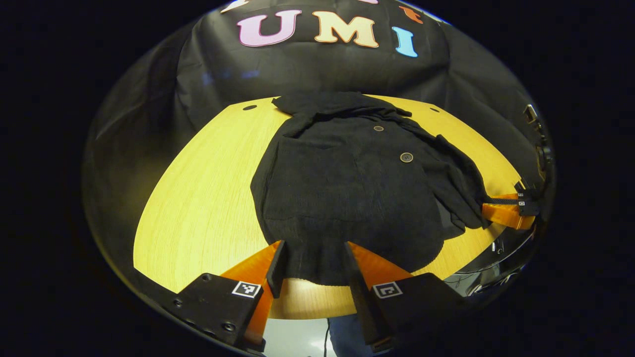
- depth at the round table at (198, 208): 158 mm
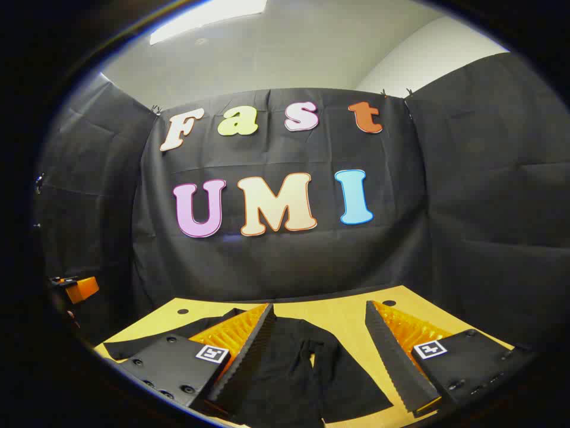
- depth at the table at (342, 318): 528 mm
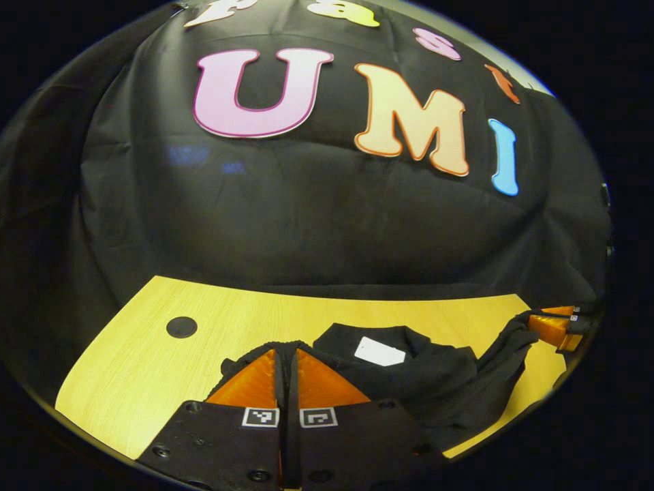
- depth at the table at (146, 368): 156 mm
